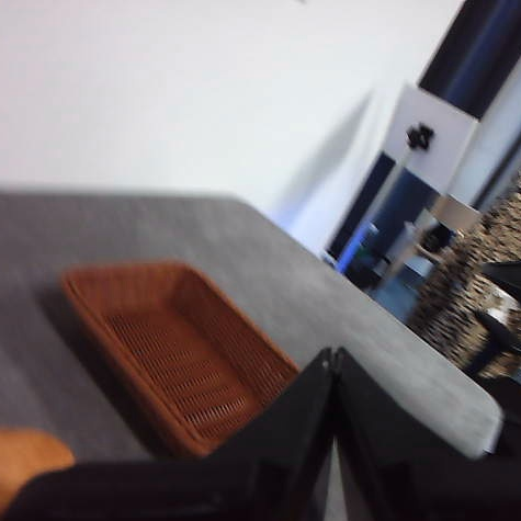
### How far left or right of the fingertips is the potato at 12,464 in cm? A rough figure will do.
23 to the left

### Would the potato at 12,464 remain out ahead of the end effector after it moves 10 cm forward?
yes

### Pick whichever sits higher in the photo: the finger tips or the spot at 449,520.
the finger tips

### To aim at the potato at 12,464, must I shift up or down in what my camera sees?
down

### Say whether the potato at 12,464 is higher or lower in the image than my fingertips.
lower

